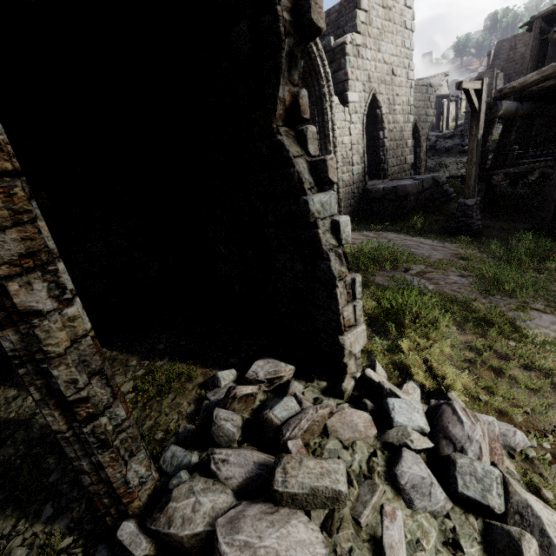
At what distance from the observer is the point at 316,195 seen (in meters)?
3.66

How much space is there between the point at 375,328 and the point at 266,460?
3.52 metres

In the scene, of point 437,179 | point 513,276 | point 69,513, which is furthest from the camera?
point 437,179

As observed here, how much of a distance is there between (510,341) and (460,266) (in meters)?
3.06

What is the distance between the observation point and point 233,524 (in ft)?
7.59

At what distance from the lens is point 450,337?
509 cm

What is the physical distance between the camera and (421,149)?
62.7 ft

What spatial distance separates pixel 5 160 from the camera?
177cm

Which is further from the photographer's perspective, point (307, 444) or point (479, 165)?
point (479, 165)

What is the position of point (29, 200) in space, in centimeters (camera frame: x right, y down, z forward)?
(-180, -56, 201)

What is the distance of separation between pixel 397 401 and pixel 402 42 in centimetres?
1734

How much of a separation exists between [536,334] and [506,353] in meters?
0.86

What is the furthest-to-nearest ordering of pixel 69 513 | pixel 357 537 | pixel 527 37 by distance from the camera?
pixel 527 37
pixel 69 513
pixel 357 537

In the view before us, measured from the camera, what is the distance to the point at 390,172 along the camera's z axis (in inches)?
586

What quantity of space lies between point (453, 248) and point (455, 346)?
4.85m

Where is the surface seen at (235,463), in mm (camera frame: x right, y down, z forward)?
(-435, 1913, 2867)

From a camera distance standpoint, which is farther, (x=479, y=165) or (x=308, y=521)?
(x=479, y=165)

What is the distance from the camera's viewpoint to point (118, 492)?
262 centimetres

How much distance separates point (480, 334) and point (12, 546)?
7228 mm

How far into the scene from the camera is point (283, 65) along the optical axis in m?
3.29

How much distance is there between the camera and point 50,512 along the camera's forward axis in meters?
3.25

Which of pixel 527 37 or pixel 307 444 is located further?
pixel 527 37

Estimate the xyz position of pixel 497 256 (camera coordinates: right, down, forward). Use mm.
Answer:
(5989, -581, 7590)
